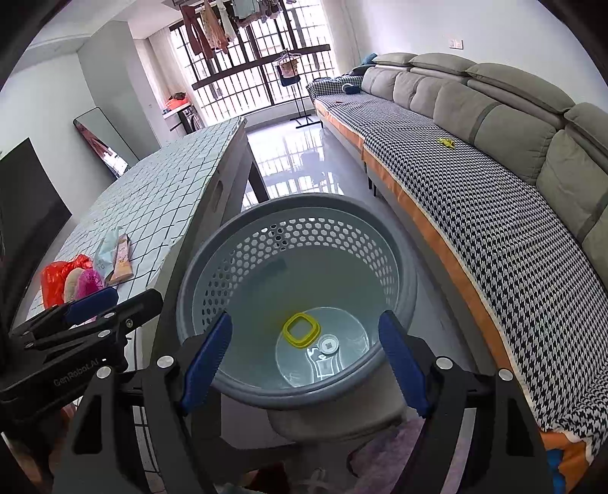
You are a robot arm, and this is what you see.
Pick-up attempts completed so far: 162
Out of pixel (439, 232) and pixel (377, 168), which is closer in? pixel (439, 232)
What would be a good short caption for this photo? Gripper over a basin in a living room
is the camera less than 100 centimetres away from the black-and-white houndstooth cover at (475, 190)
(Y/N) Y
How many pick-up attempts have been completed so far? 162 attempts
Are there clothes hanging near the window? Yes, clothes are hanging up near the window.
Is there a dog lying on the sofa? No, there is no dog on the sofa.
